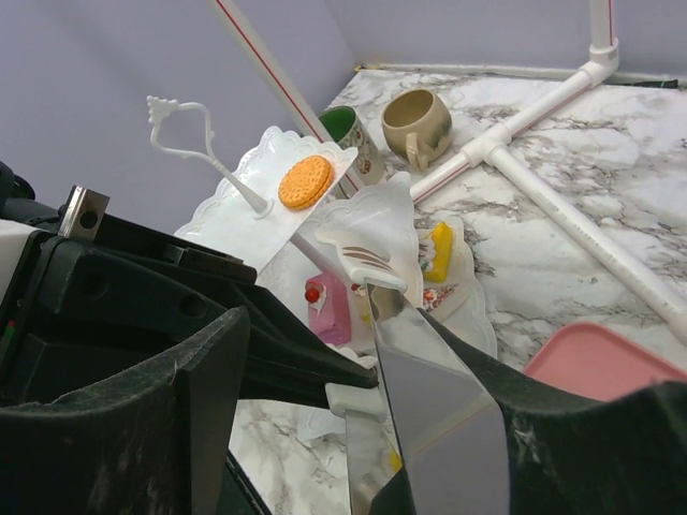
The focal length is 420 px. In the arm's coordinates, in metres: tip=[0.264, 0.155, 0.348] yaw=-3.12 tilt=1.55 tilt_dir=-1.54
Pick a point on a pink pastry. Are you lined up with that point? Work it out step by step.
Pink pastry: at (325, 292)
Spot straight below the gripper: (511, 485)
Offset right in the image ≈ -0.102 m
Offset up in the image ≈ 0.144 m
Image right, in the arm's axes = (cos(yaw), sin(yaw)) = (cos(-3.12), sin(-3.12)) = (-1.000, -0.022)
Image up, in the arm's axes = (-sin(yaw), cos(yaw)) = (0.022, -1.000)
Move = offset right × image right + offset up × image up = -0.102 × (-1.000, -0.022) + 0.144 × (0.022, -1.000) = (0.105, -0.142) m
Target = tip + move = (0.264, 0.155) + (0.105, -0.142) = (0.369, 0.013) m
Distance to move = √(0.105² + (-0.142)²) = 0.177 m
Lined up (within 0.02 m)? 0.177 ≥ 0.02, so no
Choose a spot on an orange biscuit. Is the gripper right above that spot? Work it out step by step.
Orange biscuit: at (308, 179)
Spot straight below the gripper: (511, 485)
Offset right in the image ≈ -0.060 m
Offset up in the image ≈ 0.174 m
Image right, in the arm's axes = (cos(yaw), sin(yaw)) = (cos(-3.12), sin(-3.12)) = (-1.000, -0.022)
Image up, in the arm's axes = (-sin(yaw), cos(yaw)) = (0.022, -1.000)
Move = offset right × image right + offset up × image up = -0.060 × (-1.000, -0.022) + 0.174 × (0.022, -1.000) = (0.064, -0.173) m
Target = tip + move = (0.264, 0.155) + (0.064, -0.173) = (0.328, -0.018) m
Distance to move = √(0.064² + (-0.173)²) = 0.184 m
Lined up (within 0.02 m)? 0.184 ≥ 0.02, so no
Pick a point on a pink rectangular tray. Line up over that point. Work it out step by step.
Pink rectangular tray: at (590, 362)
Spot straight below the gripper: (511, 485)
Offset right in the image ≈ 0.099 m
Offset up in the image ≈ 0.097 m
Image right, in the arm's axes = (cos(yaw), sin(yaw)) = (cos(-3.12), sin(-3.12)) = (-1.000, -0.022)
Image up, in the arm's axes = (-sin(yaw), cos(yaw)) = (0.022, -1.000)
Move = offset right × image right + offset up × image up = 0.099 × (-1.000, -0.022) + 0.097 × (0.022, -1.000) = (-0.097, -0.099) m
Target = tip + move = (0.264, 0.155) + (-0.097, -0.099) = (0.167, 0.056) m
Distance to move = √((-0.097)² + (-0.099)²) = 0.139 m
Already lined up (within 0.02 m)? 0.139 ≥ 0.02, so no
